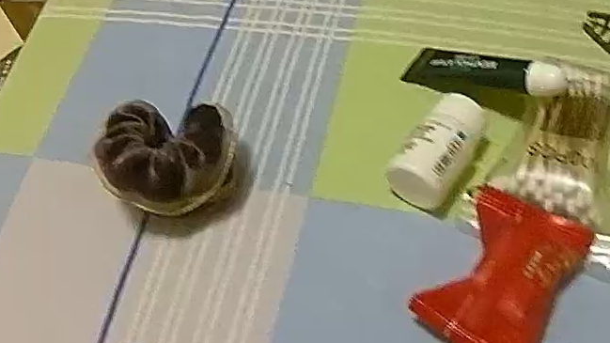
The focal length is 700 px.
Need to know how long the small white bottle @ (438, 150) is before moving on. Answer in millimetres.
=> 53
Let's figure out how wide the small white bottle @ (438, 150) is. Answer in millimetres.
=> 27
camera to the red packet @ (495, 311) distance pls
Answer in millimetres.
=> 256
